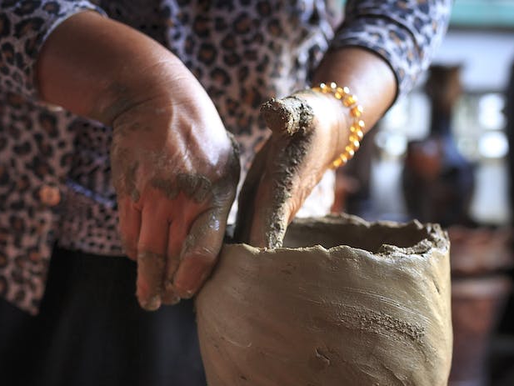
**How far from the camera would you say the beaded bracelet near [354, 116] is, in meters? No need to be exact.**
1.01 meters.

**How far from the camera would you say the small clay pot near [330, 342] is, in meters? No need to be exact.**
0.91 meters.

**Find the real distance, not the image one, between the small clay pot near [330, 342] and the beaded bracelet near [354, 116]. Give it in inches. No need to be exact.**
8 inches.

